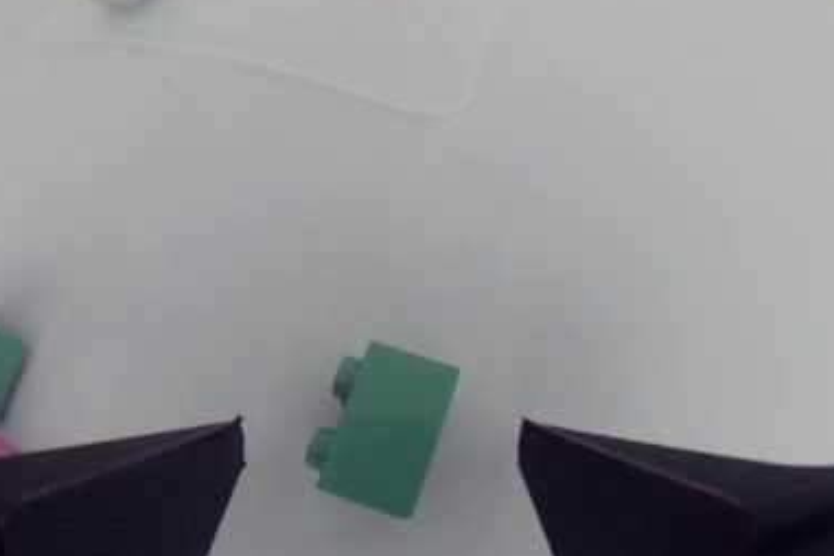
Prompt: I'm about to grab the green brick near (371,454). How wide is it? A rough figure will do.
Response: 2 cm

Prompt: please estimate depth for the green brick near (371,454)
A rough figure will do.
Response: 9 cm

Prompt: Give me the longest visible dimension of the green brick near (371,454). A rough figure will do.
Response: 3 cm

